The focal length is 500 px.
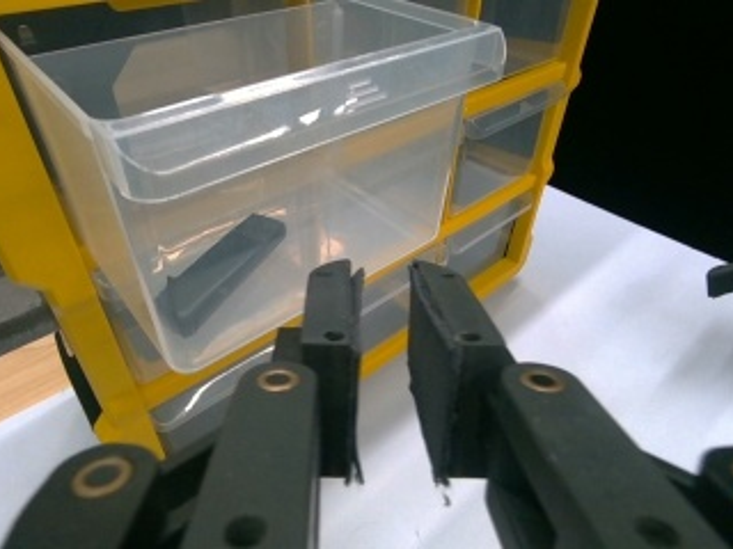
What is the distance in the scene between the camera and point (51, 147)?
15.0 cm

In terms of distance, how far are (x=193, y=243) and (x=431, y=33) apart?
10.4 cm

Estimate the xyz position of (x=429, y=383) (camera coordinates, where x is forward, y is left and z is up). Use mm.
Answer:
(91, -11, -20)

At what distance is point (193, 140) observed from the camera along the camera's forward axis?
0.094 metres

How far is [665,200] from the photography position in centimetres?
101.1

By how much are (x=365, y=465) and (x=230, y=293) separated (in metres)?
0.254

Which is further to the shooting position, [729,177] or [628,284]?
[729,177]

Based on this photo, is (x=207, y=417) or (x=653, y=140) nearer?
(x=207, y=417)

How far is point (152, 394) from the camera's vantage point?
0.249 m

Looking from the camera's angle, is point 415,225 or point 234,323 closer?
point 234,323

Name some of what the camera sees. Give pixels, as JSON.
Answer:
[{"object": "pulled-out clear drawer", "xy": [303, 172]}]

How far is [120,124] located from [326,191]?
0.068 metres

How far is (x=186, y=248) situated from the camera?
0.122 metres

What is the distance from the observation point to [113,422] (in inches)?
9.27

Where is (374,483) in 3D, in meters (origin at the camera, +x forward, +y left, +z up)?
(0.343, -0.005, -0.145)

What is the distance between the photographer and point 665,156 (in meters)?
0.984

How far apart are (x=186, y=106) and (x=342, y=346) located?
2.22 inches

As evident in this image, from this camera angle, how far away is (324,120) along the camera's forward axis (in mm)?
112
